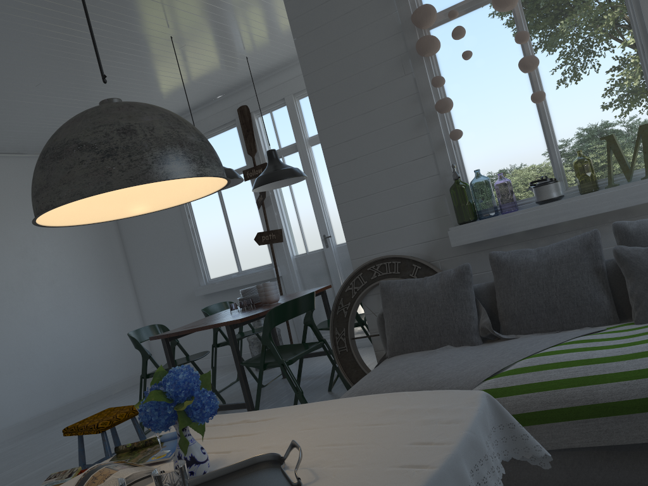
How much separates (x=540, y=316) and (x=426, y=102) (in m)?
1.68

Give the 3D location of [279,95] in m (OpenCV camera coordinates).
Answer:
(-0.57, -2.03, 7.23)

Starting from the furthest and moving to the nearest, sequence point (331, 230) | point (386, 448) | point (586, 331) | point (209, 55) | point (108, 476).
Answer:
point (331, 230) → point (209, 55) → point (586, 331) → point (108, 476) → point (386, 448)

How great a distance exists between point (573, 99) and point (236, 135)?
508 centimetres

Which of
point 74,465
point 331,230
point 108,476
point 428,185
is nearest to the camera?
point 108,476

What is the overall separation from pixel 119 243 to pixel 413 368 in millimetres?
7113

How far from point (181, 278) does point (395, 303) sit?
5.60 m

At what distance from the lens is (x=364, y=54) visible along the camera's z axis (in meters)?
4.11

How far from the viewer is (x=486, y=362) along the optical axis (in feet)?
9.30

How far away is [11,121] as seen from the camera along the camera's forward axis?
6.58m

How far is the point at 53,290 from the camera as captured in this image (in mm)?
7903

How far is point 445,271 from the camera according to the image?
138 inches

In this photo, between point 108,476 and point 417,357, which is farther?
point 417,357

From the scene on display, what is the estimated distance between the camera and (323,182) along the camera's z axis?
717 centimetres

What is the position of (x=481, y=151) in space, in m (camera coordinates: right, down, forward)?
(1.08, -0.70, 3.85)

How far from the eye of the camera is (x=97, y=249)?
866cm

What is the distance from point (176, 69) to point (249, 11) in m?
1.38

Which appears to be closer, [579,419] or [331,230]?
[579,419]

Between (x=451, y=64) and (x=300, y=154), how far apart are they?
3519 millimetres

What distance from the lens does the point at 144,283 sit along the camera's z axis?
895cm

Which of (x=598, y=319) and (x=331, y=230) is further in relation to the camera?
(x=331, y=230)

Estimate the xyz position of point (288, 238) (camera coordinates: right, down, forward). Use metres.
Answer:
(-0.47, -0.19, 7.55)

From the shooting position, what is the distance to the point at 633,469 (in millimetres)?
2241
